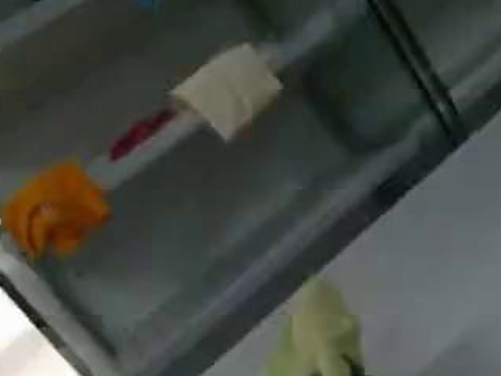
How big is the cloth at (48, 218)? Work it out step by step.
Actual span ≈ 18.7 cm
Edges: (17, 244), (93, 183)
Apparent span = √((93 - 17)² + (244 - 183)²) = 97 px
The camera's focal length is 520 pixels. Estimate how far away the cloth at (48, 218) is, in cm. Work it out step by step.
Distance from the camera = focal length × actual span / apparent span = 520 × 18.7 / 97 = 100.2 cm
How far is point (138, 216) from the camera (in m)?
1.432
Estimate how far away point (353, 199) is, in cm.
125.0
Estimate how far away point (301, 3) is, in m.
1.337
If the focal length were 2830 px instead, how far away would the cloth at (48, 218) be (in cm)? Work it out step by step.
Distance from the camera = focal length × actual span / apparent span = 2830 × 18.7 / 97 = 545.6 cm
